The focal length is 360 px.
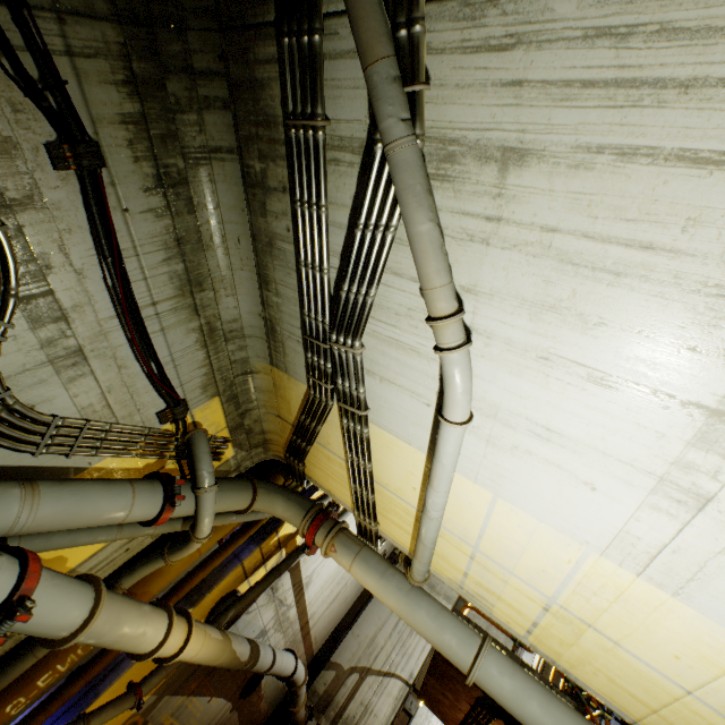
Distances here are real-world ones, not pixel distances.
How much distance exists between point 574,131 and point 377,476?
13.8 ft

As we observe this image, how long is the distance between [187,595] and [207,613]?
66cm

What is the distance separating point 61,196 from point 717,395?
517 cm

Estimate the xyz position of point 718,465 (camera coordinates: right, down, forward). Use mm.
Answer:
(2294, 660, 2334)

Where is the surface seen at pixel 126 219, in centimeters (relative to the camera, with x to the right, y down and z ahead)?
(-238, -144, 365)

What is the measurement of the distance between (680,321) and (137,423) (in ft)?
17.7

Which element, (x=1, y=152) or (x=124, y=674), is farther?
(x=124, y=674)

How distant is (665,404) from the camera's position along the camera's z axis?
238 cm

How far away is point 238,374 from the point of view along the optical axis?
219 inches

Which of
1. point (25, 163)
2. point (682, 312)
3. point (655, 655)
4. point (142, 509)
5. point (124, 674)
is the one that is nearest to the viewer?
point (682, 312)

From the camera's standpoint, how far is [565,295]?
2.46m

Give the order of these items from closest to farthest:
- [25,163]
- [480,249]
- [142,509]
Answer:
[480,249] < [25,163] < [142,509]

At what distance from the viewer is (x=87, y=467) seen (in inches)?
169

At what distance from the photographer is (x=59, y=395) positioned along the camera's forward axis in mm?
3773

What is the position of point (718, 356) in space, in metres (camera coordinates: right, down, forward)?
(2.06, -0.04, 2.09)

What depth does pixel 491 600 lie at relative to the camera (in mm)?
4574

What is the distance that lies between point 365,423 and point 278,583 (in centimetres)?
730

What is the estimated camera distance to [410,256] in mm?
3096

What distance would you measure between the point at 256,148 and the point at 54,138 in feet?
5.43

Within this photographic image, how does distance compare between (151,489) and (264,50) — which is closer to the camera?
(264,50)

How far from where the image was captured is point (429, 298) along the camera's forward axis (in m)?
2.83

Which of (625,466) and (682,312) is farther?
(625,466)

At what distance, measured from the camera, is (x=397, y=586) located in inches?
206
